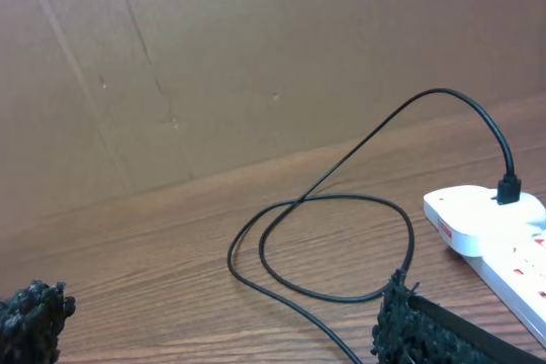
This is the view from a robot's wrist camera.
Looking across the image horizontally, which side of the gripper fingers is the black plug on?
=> Right
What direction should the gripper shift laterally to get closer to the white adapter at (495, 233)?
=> Right
